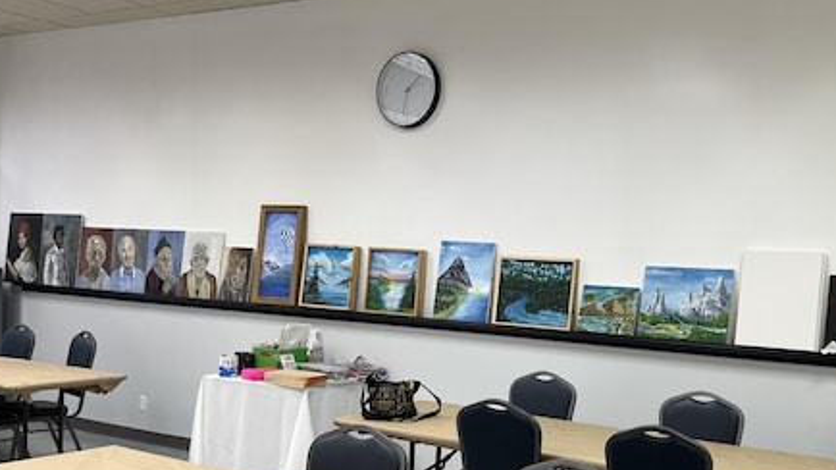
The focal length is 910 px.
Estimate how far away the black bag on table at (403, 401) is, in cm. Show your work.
Edge pixels: (360, 397), (442, 407)
Physical size ≈ 39.1 cm
Apparent size = sqrt((442 - 360)^2 + (407 - 397)^2) = 83 px
Depth = focal length * physical size / apparent size = 910 * 39.1 / 83 = 428.7 cm
